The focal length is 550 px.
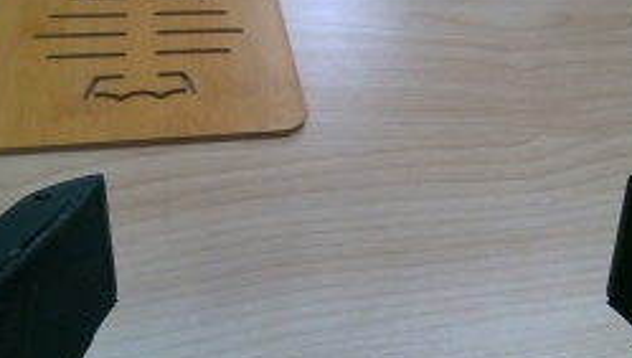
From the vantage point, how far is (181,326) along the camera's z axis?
180 mm

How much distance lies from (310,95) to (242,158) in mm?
50

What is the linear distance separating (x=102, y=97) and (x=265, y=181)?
7.9 centimetres

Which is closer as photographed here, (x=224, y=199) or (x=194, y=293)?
(x=194, y=293)

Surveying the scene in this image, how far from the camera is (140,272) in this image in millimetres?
189

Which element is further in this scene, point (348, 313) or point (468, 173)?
point (468, 173)

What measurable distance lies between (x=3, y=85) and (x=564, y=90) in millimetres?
262

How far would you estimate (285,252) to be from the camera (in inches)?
7.91

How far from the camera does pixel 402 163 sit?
234 mm

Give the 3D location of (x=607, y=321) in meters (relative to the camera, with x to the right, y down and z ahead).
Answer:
(0.105, 0.051, 0.199)

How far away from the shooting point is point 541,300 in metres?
0.20

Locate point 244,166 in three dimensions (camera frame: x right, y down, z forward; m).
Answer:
(-0.029, -0.005, 0.223)

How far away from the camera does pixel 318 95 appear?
254 mm

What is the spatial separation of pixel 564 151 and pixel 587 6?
0.13 m

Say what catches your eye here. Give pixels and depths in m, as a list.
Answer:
- mat [130, 46]: 0.252 m

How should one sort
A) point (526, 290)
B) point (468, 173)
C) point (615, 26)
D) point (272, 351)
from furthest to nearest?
point (615, 26), point (468, 173), point (526, 290), point (272, 351)

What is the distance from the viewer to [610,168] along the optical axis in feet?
0.81

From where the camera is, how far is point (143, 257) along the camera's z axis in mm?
193
